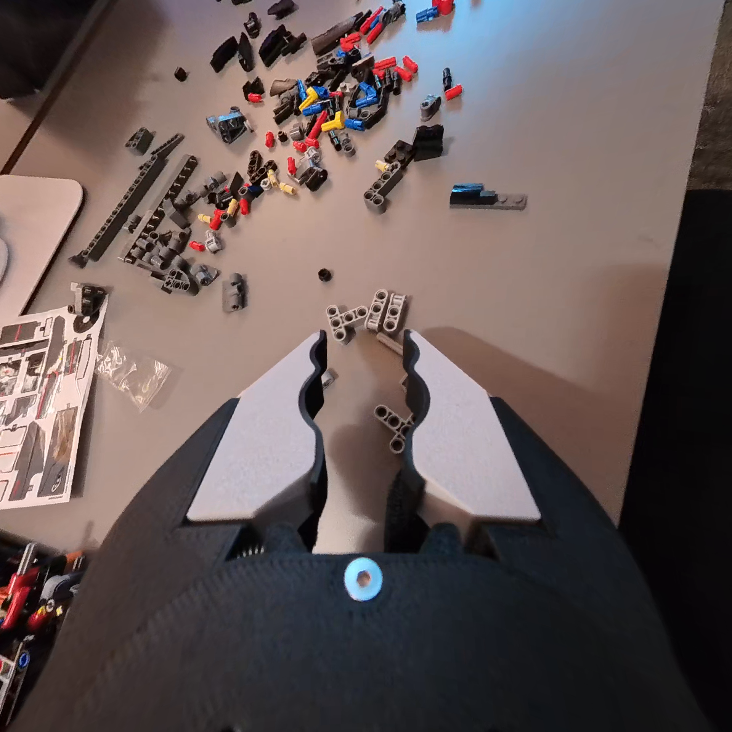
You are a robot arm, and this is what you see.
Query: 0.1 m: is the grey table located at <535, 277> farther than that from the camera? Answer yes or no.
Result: yes
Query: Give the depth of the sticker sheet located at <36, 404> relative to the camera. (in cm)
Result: 22.5 cm
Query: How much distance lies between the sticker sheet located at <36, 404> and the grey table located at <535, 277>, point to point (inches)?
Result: 13.6 in
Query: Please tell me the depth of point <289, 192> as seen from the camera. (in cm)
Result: 21.4 cm
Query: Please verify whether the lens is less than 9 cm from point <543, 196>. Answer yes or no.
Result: no
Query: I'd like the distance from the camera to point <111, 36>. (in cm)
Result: 35.0 cm
